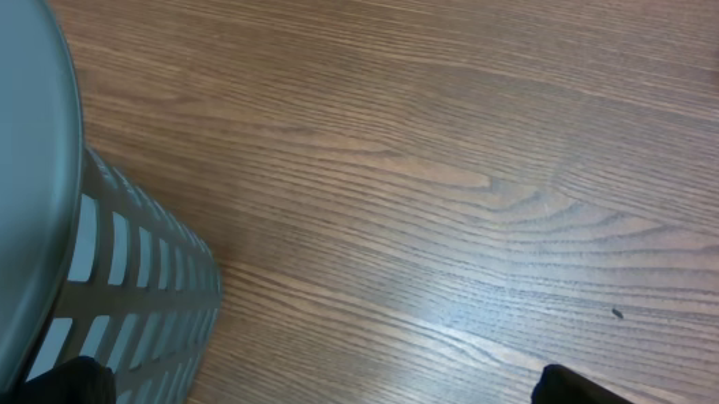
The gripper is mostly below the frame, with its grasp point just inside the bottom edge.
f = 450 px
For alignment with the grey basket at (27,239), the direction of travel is left.
